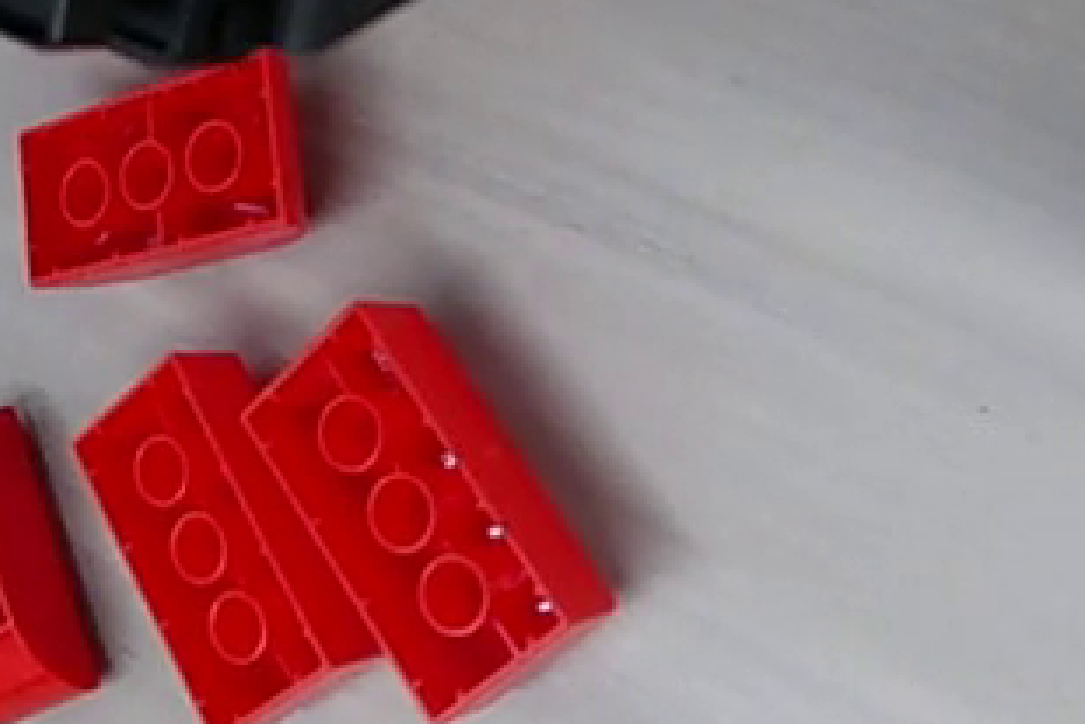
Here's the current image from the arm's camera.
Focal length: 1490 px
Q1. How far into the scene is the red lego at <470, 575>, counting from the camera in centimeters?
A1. 23.5

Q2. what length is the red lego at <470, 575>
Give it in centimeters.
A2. 6.3

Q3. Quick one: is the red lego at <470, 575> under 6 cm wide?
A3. Yes.

